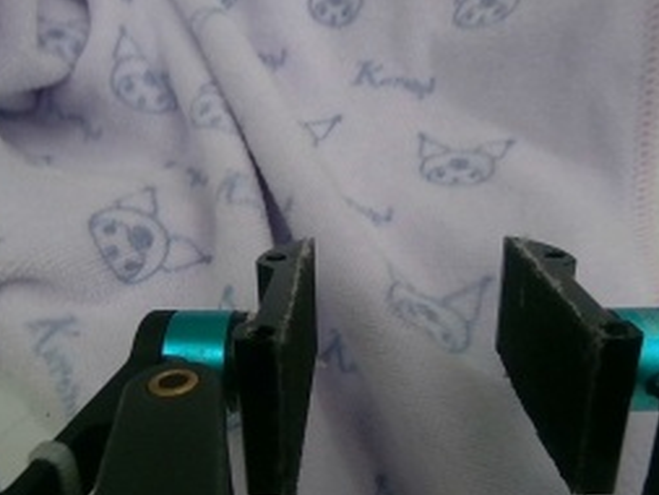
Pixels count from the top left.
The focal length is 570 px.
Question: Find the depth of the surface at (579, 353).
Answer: 7.3 centimeters

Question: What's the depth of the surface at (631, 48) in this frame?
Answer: 14.9 centimeters

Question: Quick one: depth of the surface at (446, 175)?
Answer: 15.8 centimeters

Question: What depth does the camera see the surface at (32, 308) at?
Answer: 12.9 centimeters

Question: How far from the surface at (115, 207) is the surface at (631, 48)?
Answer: 14.5 centimeters

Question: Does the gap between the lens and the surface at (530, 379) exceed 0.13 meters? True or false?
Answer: false

